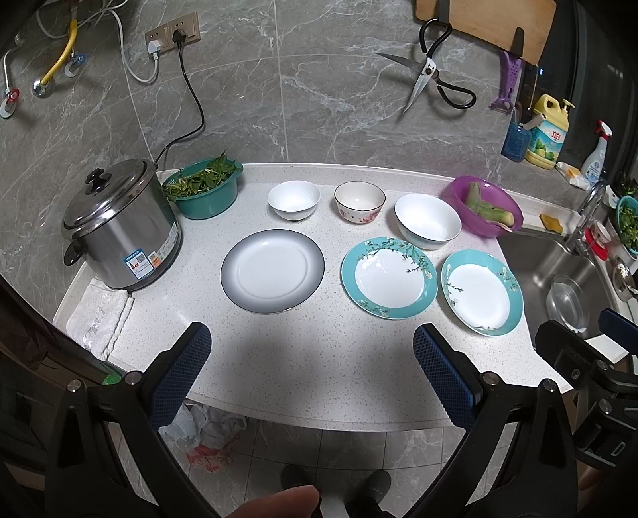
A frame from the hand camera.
Who's farther from the camera here, the counter seen at (319, 359) or pixel (312, 187)?

pixel (312, 187)

depth check: pixel (130, 349) beyond pixel (269, 188)? Write 1 for yes and 0 for no.

0

Can you see whether pixel (436, 437) or pixel (351, 351) is farther from the camera?

pixel (436, 437)

Is the gap between the camera and pixel (324, 324) smaller than 92 centimetres? Write 1 for yes and 0 for no.

1

